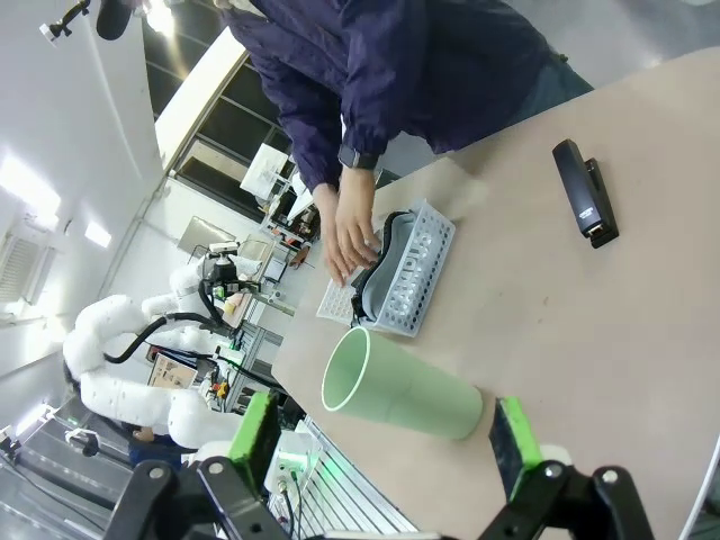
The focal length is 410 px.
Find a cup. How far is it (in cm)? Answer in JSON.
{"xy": [401, 394], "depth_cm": 36.7}
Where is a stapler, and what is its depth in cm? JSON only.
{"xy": [585, 191], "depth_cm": 35.4}
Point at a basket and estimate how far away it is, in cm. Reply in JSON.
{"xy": [420, 276], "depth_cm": 61.0}
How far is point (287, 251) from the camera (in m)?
5.271
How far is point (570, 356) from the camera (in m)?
0.344
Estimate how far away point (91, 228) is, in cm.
360.6
